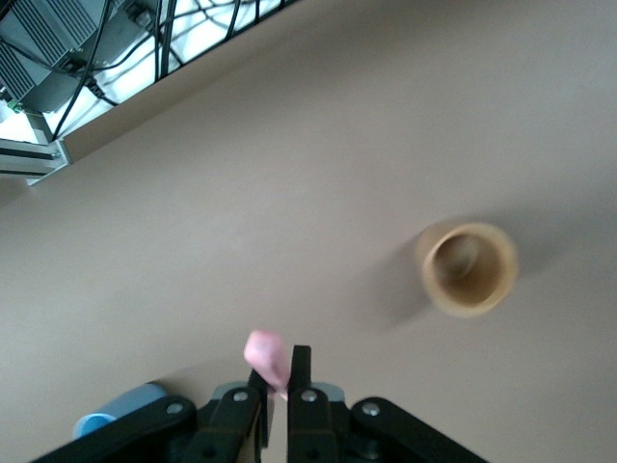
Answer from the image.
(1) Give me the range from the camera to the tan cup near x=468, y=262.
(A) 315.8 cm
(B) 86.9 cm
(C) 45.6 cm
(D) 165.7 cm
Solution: (C)
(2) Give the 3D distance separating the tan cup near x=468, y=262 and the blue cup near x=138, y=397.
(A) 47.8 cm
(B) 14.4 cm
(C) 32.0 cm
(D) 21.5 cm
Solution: (A)
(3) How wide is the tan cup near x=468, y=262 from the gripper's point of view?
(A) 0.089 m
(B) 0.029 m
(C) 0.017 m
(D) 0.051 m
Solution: (A)
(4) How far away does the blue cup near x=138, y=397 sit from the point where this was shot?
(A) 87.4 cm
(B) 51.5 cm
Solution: (B)
